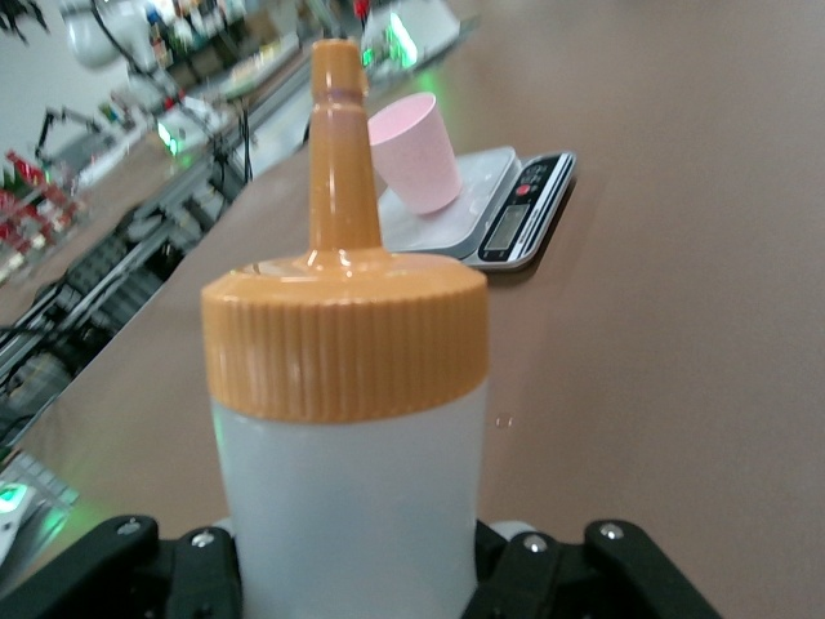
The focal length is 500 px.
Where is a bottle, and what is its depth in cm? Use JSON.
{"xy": [349, 427], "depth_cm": 7.2}
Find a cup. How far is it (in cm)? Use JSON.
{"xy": [415, 154], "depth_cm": 40.7}
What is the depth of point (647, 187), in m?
0.399
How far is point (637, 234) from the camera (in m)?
0.369
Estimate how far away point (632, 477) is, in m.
0.252
